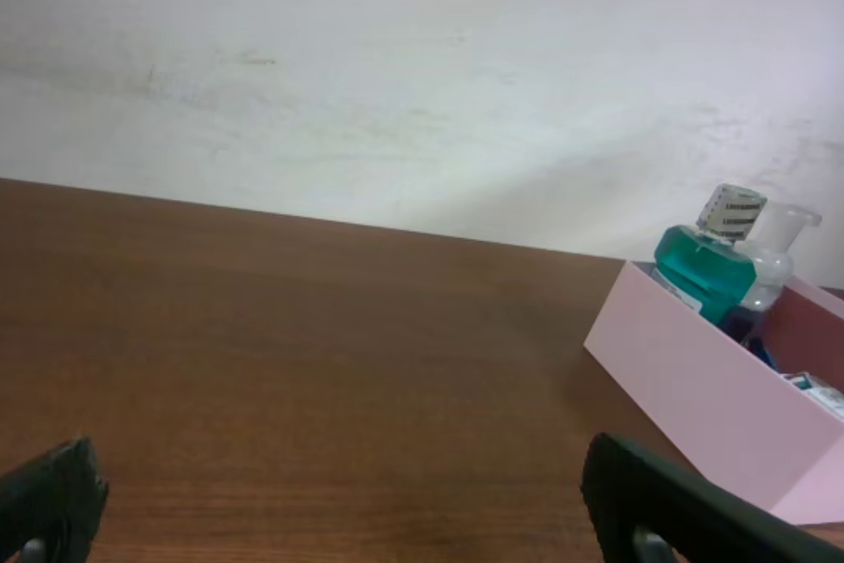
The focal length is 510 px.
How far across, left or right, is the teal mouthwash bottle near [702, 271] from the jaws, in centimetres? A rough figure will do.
right by 27 cm

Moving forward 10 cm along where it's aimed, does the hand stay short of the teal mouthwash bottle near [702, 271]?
yes

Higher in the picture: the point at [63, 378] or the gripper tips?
the point at [63, 378]

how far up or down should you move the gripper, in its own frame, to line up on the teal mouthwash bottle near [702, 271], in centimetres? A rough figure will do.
down by 9 cm

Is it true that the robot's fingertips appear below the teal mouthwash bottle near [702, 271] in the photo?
yes

